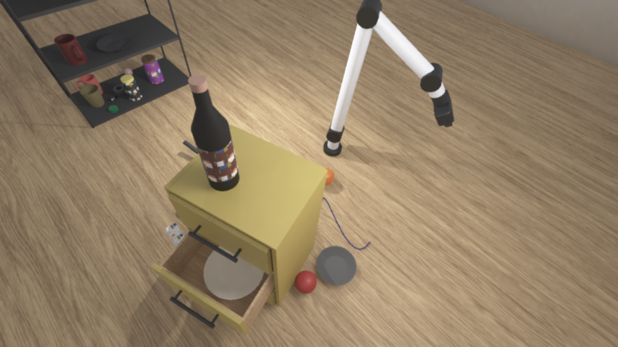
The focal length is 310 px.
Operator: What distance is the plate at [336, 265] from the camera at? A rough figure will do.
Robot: about 1.2 meters
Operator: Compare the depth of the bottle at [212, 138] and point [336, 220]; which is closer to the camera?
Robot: the bottle at [212, 138]
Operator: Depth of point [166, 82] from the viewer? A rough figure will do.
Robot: about 1.7 meters
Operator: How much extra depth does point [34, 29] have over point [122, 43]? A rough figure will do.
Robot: about 0.5 meters
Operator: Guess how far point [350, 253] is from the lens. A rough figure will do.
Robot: about 1.2 meters
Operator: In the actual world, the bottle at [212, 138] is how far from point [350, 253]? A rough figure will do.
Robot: about 0.8 meters
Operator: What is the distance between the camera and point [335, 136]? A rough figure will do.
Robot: about 1.4 meters
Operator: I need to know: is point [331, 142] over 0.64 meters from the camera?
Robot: yes
